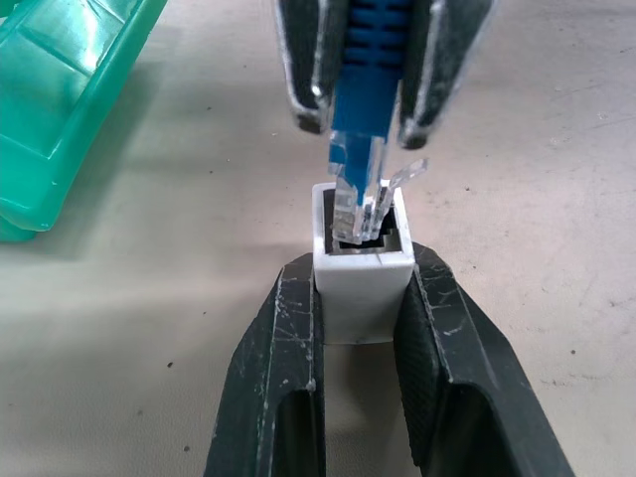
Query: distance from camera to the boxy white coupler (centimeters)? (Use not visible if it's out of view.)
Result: 7.2 centimeters.
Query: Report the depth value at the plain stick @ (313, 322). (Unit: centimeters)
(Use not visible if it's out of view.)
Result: not visible
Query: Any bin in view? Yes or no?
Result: Yes.
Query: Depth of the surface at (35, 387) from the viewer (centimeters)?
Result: 8.8 centimeters.
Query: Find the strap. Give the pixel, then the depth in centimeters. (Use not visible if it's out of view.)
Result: not visible
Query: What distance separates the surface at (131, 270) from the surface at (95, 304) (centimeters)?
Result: 1.2 centimeters.
